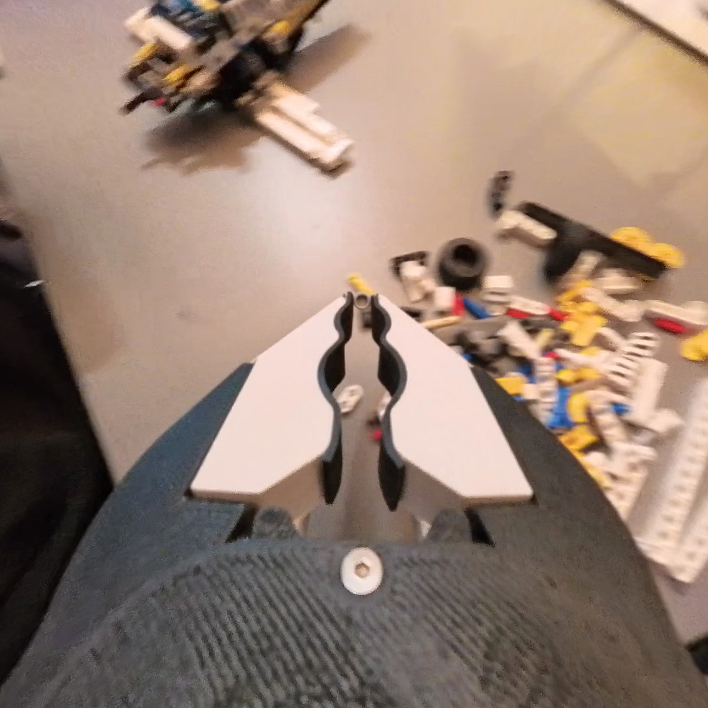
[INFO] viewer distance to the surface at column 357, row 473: 18.2 cm
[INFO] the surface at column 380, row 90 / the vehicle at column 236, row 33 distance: 10.9 cm
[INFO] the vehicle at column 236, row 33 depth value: 21.8 cm
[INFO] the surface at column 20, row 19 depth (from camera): 29.3 cm
